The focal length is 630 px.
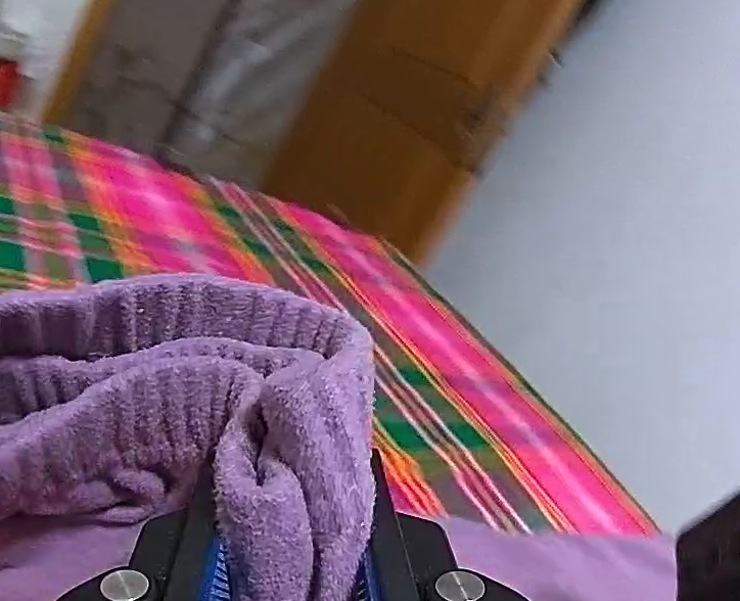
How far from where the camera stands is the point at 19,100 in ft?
4.884

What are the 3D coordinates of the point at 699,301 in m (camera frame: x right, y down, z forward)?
(0.635, 0.001, 1.092)

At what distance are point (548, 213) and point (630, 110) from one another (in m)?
0.314

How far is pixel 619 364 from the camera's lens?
1.211 meters

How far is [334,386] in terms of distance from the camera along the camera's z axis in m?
0.102

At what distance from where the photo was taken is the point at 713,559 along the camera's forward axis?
0.238 meters

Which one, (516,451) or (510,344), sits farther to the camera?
(510,344)

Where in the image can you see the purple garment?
(100, 397)

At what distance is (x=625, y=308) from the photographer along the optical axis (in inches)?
48.41

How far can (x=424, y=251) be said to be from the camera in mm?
1395

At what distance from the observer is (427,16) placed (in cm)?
161.5

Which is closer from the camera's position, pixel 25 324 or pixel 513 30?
pixel 25 324

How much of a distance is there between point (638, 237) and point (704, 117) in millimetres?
296

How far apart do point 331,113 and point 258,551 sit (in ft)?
6.467

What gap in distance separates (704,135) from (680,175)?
0.101 metres

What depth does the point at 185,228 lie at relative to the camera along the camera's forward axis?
57.9cm

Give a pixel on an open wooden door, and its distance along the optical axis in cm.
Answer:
[490,7], 138.3 cm

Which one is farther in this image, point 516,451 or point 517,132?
point 517,132

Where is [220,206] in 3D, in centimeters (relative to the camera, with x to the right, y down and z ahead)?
(-16.6, -10.5, 68.4)
